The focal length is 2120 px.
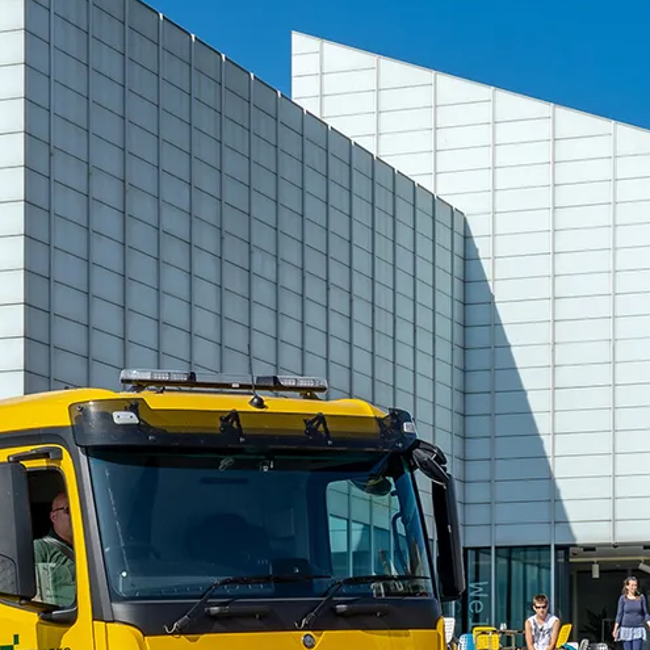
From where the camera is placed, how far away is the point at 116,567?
1040cm

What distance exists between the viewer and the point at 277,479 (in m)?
11.1

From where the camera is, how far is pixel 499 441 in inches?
1999

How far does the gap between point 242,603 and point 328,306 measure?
32.5 meters

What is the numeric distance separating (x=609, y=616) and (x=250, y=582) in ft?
133

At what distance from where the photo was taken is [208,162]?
37955mm

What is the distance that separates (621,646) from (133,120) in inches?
463

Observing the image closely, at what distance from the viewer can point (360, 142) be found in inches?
2081

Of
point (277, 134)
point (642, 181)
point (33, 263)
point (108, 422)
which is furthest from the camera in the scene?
point (642, 181)

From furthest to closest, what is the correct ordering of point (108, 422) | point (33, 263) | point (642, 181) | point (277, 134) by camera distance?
point (642, 181)
point (277, 134)
point (33, 263)
point (108, 422)

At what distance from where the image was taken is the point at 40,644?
34.9ft

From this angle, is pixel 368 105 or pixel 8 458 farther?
pixel 368 105

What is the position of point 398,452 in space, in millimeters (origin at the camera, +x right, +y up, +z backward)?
(405, -701, -11626)

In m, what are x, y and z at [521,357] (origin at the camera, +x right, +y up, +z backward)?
(4.74, -0.79, -50.87)

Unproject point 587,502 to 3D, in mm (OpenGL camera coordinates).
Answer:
(6199, -4183, -49722)

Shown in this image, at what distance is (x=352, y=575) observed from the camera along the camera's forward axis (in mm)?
11112

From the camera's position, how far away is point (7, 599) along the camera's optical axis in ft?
35.3

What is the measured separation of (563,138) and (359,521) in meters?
40.1

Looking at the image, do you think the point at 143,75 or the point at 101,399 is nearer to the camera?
the point at 101,399

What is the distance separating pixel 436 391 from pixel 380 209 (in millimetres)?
5014

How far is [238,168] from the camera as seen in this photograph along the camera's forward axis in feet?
129

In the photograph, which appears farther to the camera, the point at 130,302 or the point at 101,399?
the point at 130,302

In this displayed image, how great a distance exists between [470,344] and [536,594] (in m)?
6.21
